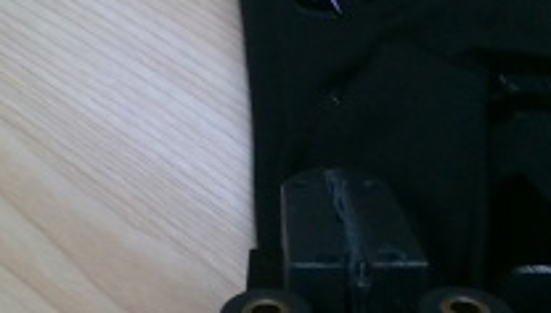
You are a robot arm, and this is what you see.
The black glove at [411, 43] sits 15.1 centimeters from the camera.
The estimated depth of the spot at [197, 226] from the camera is 14.1 centimeters.
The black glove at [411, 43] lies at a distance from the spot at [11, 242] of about 11.1 centimeters.
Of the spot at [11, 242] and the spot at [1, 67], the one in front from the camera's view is the spot at [11, 242].
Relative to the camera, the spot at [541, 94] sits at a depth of 14.5 centimeters.
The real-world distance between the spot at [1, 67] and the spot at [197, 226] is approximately 7.3 centimeters.
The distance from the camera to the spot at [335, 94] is 14.5 centimeters.
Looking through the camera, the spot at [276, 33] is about 15.8 centimeters away.
